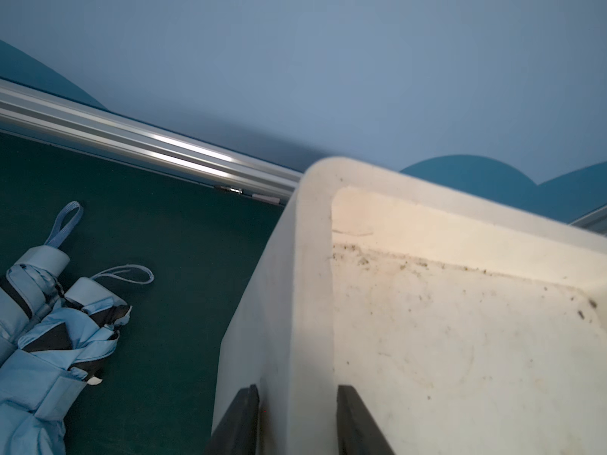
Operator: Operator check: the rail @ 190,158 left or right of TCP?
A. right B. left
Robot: B
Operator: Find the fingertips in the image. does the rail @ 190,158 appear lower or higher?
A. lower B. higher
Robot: B
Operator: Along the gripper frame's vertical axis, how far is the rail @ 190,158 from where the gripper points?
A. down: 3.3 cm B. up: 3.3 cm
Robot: B
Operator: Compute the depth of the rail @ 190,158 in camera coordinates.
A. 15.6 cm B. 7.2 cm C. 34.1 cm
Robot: C
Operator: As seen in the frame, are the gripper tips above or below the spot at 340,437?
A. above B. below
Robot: A
